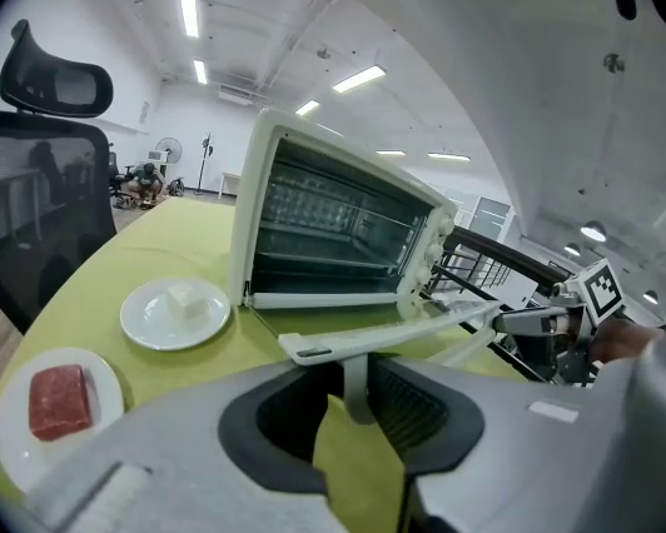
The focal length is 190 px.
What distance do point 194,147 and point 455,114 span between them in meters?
6.22

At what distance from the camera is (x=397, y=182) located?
278 millimetres

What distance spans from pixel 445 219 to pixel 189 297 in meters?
0.48

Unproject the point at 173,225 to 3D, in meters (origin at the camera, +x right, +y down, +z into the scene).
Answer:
(-0.479, -0.119, 0.471)

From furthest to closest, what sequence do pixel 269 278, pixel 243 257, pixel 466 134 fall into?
pixel 466 134
pixel 269 278
pixel 243 257

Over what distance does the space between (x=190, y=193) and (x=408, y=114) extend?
5.80m

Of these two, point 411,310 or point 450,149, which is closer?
point 411,310

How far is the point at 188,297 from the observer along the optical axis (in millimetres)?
237

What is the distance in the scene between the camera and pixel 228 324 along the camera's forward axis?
245 mm

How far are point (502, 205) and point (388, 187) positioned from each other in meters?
5.46

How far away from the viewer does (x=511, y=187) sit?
7.280ft

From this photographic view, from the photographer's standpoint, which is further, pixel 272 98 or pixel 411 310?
pixel 272 98

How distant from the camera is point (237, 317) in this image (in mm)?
265

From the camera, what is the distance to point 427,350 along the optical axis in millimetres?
304

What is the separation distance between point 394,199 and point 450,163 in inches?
237.74

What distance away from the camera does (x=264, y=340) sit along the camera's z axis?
0.796 ft

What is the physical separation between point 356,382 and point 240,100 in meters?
6.31

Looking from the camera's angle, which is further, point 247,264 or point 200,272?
point 200,272

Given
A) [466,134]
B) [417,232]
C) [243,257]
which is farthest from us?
[466,134]

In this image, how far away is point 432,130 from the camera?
3.65 m

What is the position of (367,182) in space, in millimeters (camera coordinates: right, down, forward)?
(57, -143, 298)

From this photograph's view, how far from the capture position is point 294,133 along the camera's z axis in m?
0.19

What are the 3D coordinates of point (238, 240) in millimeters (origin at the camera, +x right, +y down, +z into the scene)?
(-116, -31, 218)
